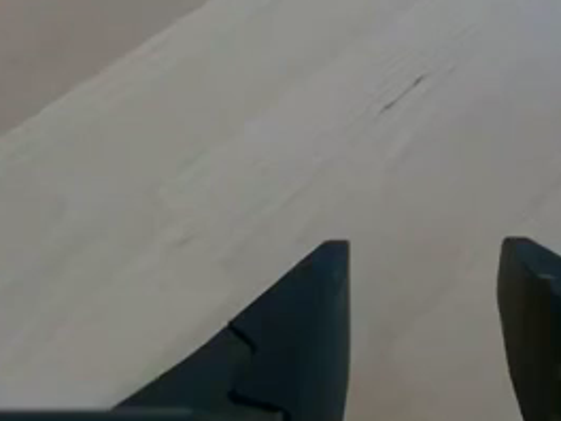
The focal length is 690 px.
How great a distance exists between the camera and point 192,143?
249 millimetres

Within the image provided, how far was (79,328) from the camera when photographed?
0.235m

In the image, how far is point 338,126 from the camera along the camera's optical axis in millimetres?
253

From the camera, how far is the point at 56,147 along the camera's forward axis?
0.804 ft

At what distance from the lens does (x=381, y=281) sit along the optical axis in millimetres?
243

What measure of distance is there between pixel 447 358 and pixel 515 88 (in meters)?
0.107

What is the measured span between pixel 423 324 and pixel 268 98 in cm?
9.8

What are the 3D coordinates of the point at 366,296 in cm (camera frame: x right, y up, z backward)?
(3.1, -3.0, -24.2)

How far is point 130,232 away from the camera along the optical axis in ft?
0.793

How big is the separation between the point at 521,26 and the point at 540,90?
1.10 inches

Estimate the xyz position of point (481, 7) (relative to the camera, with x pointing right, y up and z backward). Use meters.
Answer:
(0.081, 0.082, -0.266)

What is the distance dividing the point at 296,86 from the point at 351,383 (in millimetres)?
108

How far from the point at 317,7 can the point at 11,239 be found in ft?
0.449

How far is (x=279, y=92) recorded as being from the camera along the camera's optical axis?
0.834 feet

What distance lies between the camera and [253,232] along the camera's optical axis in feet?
0.801

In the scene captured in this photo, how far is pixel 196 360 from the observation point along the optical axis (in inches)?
2.70

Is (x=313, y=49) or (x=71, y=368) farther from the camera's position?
(x=313, y=49)

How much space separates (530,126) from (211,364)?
8.68 inches

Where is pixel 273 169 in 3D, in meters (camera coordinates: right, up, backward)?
(-0.002, 0.015, -0.249)
